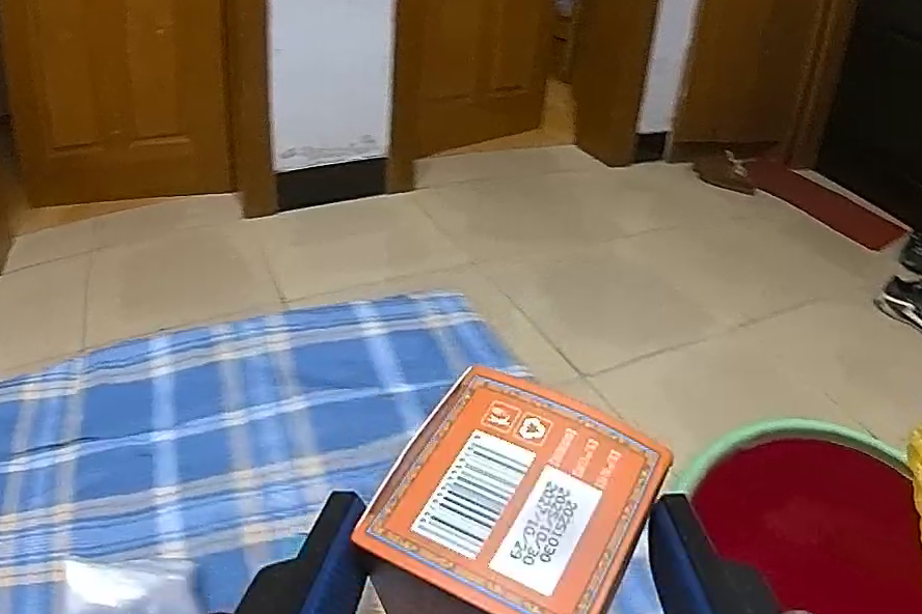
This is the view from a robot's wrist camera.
Input: What's the camera depth reading for the barcode label at [473, 492]? No need to be exact.
Output: About 107 millimeters.
Input: How wide is the barcode label at [473, 492], so I know how far to open the claw? No need to be exact.
Output: About 12 millimeters.
